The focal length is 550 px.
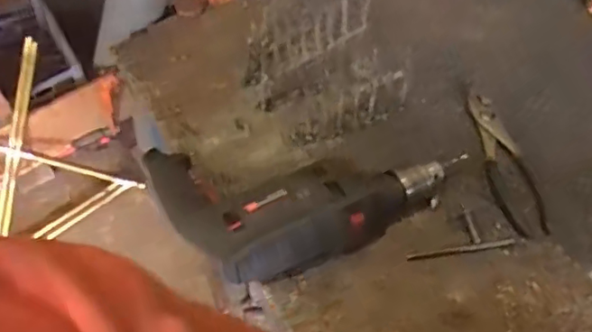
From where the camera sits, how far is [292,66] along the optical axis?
645 millimetres

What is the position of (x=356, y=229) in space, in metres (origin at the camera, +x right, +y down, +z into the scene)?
(0.058, 0.061, 0.532)

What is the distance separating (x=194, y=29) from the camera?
742 millimetres

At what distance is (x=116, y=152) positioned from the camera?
167.0 cm

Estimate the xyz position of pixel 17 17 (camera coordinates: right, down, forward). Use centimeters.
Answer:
(-83.1, -44.3, 165.4)

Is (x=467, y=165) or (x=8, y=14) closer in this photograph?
(x=467, y=165)

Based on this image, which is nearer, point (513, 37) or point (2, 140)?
point (513, 37)

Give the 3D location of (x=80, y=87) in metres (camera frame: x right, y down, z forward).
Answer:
(-0.578, -0.209, 1.485)

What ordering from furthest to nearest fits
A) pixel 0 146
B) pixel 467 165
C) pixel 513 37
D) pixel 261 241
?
1. pixel 0 146
2. pixel 513 37
3. pixel 467 165
4. pixel 261 241

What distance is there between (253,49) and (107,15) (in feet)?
3.253

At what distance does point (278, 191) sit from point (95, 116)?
3.873ft

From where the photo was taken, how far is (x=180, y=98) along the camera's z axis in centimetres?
67.6

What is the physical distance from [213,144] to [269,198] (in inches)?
5.76

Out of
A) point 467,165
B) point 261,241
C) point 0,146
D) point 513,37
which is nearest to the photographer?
point 261,241

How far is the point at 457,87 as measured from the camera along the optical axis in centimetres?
67.2

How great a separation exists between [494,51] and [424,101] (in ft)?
0.381

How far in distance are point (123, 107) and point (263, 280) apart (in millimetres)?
1163

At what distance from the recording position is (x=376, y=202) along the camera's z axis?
1.742 ft

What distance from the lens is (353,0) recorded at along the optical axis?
633 millimetres

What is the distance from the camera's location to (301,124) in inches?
25.04

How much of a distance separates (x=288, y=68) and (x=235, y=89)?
0.255ft

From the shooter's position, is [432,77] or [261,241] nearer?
[261,241]

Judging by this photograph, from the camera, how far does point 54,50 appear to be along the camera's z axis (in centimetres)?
176.1
